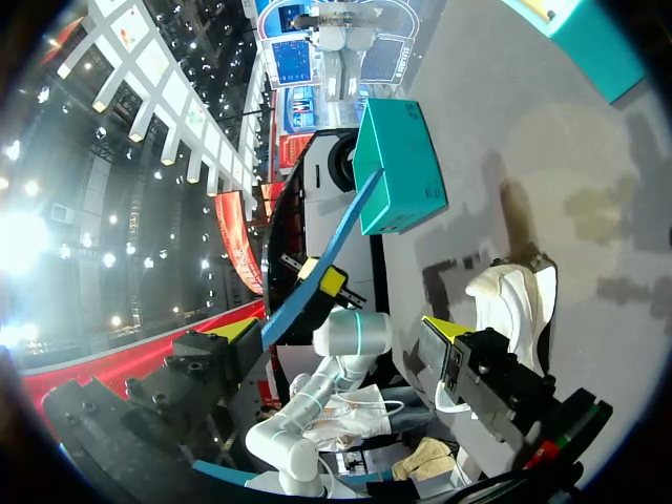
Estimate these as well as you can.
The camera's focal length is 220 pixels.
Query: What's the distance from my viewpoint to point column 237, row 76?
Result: About 6111 millimeters
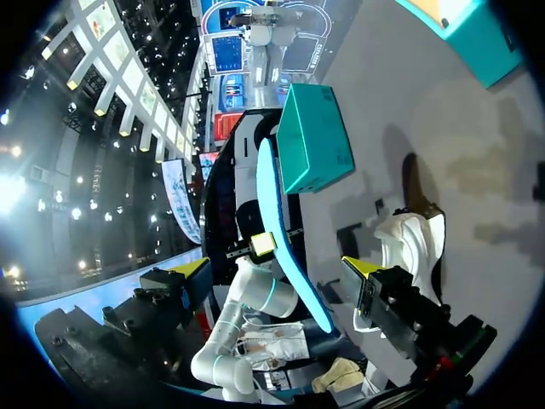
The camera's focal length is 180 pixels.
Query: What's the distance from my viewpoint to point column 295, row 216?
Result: About 2814 millimeters
